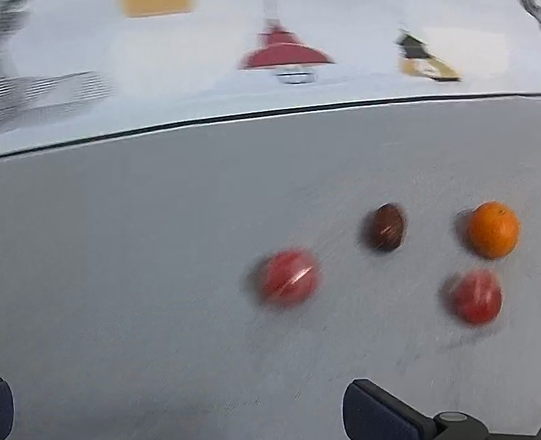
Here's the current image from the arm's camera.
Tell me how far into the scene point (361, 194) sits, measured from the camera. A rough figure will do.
approx. 14 in
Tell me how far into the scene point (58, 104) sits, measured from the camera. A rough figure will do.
approx. 14 in
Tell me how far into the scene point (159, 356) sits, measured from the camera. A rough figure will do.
approx. 10 in
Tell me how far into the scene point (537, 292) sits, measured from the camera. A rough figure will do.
approx. 13 in
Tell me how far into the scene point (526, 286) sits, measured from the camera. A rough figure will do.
approx. 13 in
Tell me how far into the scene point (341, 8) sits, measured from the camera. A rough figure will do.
approx. 18 in
